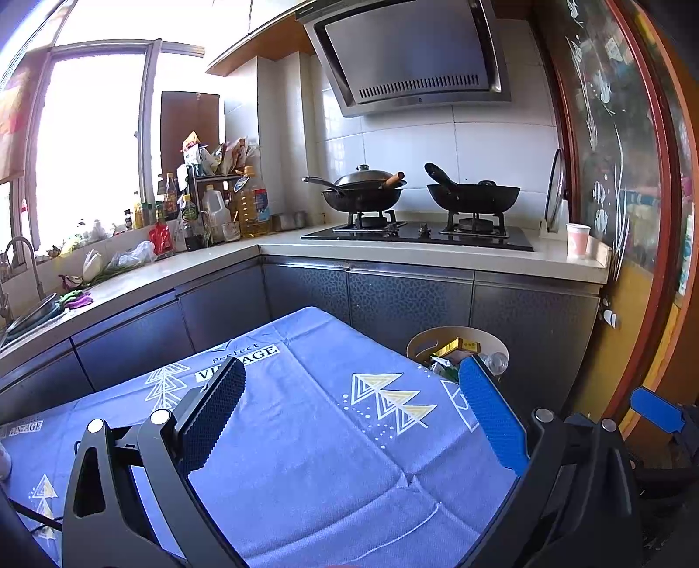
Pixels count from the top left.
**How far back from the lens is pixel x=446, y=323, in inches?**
The depth is 27.9 inches.

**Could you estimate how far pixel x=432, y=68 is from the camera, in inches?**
Close to 29.2 inches.

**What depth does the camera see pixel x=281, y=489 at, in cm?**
22.8 centimeters or so.

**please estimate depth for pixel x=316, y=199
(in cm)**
Looks like 134.9 centimeters.

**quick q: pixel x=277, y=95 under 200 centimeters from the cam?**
Yes

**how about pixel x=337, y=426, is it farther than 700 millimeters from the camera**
No

